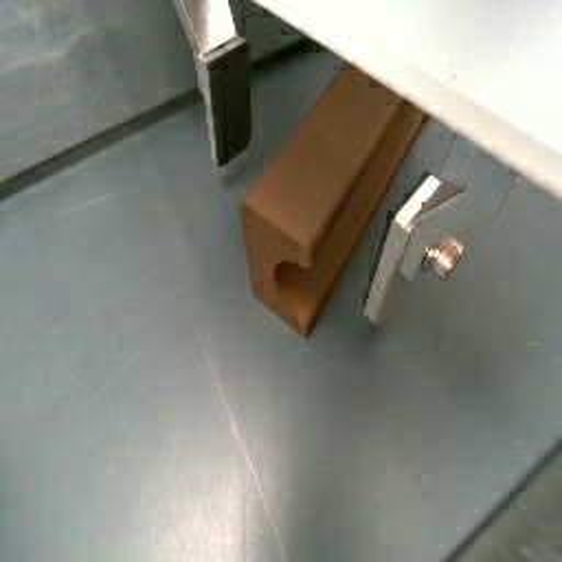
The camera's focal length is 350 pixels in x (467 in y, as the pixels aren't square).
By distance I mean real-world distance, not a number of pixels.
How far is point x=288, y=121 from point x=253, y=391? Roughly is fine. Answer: 12 cm
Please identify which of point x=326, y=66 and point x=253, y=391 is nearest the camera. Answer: point x=253, y=391
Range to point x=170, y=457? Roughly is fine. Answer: 13 cm
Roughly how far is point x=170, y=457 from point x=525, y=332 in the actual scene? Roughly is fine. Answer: 15 cm
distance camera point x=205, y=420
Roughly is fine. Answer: 13 cm
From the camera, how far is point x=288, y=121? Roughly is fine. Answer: 20 cm
